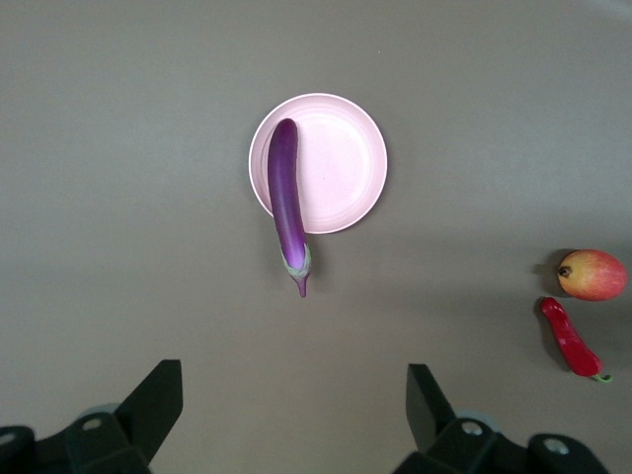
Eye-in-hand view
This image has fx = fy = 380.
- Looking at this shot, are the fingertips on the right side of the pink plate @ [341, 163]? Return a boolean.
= false
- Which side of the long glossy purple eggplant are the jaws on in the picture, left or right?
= right
